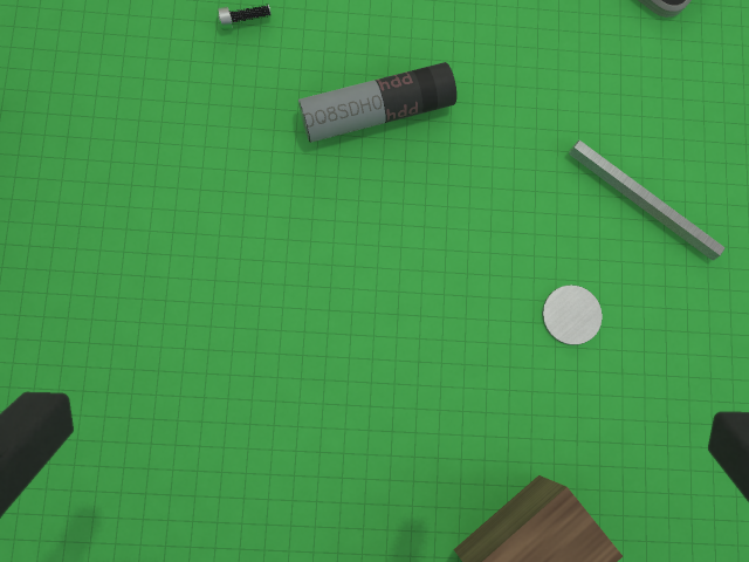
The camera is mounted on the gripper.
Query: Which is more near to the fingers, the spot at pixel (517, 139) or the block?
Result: block
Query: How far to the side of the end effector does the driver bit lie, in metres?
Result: 0.109 right
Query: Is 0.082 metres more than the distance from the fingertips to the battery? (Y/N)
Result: N
